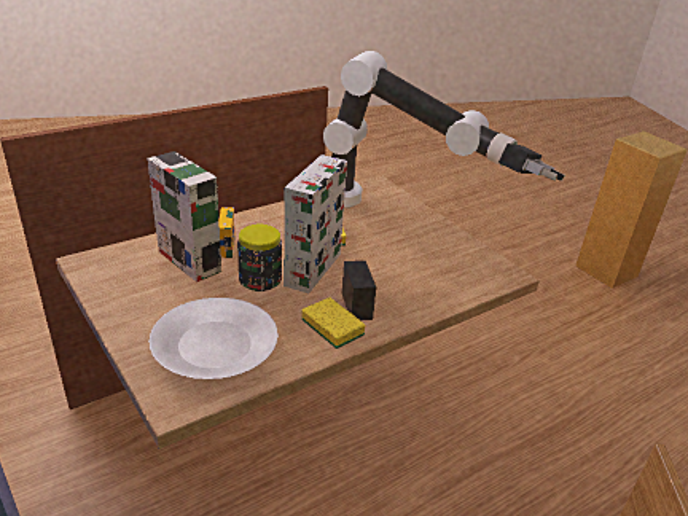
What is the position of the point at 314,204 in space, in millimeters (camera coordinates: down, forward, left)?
(-98, 1217, 56)

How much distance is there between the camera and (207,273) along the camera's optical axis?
1335 mm

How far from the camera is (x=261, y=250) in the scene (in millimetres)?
1261

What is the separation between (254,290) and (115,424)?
2.904 ft

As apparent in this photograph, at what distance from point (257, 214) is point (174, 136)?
345mm

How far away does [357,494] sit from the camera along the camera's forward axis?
175.9 cm

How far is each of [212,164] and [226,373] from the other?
2.881 feet

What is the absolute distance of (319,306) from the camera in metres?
1.24

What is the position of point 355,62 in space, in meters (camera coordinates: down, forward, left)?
(-0.417, 1.427, -0.024)

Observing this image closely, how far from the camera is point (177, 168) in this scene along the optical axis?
1265 mm

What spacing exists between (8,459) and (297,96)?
1.28 m

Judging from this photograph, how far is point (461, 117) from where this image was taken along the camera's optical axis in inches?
58.00

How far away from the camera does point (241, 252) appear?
1.27 m

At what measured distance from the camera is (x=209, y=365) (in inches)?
44.08

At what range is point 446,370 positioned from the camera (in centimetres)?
220.0

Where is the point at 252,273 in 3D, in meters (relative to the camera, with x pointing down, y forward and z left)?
(0.030, 1.284, 0.180)

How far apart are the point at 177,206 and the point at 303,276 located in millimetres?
276
